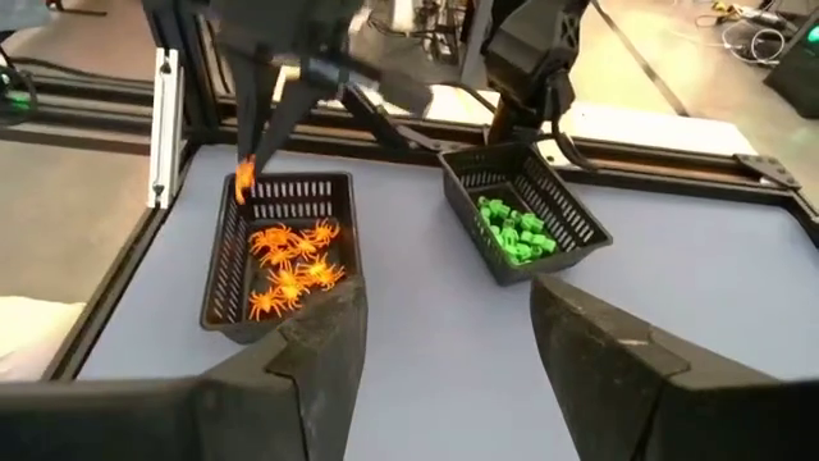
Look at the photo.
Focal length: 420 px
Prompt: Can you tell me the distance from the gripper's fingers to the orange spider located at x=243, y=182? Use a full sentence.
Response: The separation between the fingertips and the orange spider located at x=243, y=182 measures 211 millimetres.

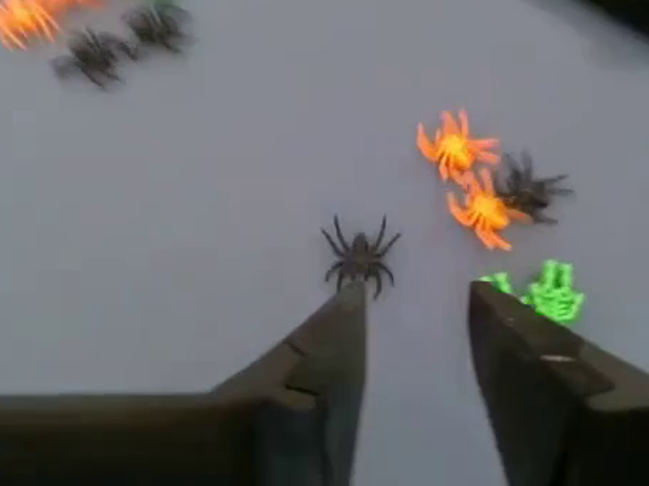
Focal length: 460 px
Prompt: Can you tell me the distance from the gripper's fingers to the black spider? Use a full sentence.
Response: The separation between the fingertips and the black spider measures 74 millimetres.

